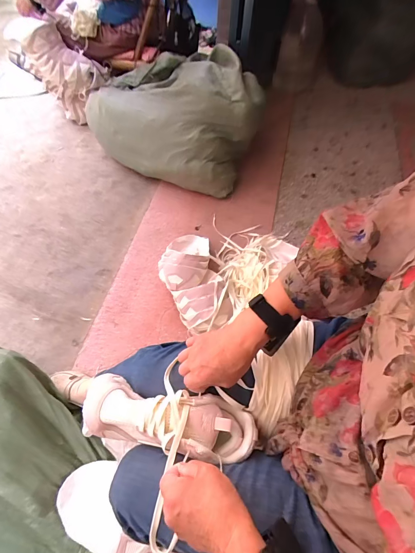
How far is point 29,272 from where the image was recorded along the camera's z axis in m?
1.089

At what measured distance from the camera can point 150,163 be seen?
117.0cm

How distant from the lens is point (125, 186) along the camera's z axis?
132.8 cm

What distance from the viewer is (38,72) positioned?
1.378 metres

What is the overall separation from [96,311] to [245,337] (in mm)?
749

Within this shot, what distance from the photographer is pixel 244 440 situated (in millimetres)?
413

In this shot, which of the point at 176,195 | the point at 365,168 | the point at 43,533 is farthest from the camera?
the point at 365,168

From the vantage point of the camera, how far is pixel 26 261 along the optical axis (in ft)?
3.666

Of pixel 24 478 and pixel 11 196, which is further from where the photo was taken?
pixel 11 196

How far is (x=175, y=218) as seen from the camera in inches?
47.68

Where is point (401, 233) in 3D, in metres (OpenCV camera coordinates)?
(0.187, -0.042, 0.287)

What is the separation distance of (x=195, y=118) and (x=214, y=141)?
103mm

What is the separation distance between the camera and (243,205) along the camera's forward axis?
1223mm

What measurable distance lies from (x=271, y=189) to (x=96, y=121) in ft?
2.525

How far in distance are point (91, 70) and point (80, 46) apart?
11.2 centimetres

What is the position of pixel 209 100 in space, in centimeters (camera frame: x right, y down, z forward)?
(0.8, -62.2, 105.2)

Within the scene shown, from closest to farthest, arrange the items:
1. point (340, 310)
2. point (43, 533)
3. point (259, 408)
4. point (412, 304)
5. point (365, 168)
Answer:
point (412, 304) < point (340, 310) < point (259, 408) < point (43, 533) < point (365, 168)

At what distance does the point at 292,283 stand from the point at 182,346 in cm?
22.5

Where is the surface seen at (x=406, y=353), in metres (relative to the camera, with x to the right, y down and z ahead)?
(0.139, 0.054, 0.208)

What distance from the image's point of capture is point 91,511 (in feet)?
2.046

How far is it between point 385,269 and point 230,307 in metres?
0.551

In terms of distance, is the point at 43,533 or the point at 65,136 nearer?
the point at 43,533

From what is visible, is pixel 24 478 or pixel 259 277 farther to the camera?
pixel 259 277
